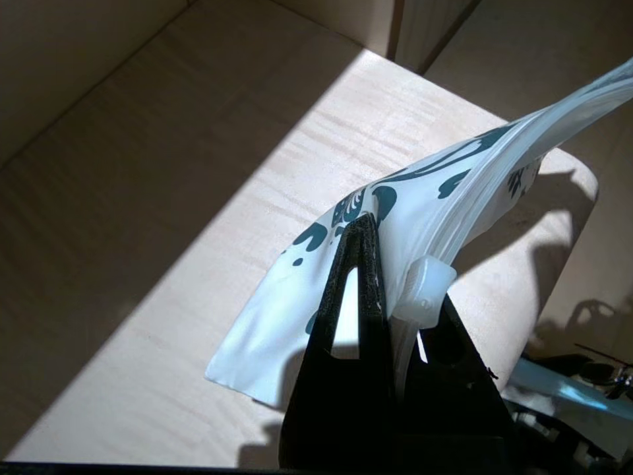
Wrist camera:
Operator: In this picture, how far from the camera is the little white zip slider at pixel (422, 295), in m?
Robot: approximately 0.082 m
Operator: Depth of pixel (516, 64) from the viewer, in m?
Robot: approximately 1.354 m
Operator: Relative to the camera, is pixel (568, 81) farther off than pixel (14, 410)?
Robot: yes
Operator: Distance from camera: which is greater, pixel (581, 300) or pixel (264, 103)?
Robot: pixel (581, 300)
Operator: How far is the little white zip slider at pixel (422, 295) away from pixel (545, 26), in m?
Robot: approximately 1.700 m
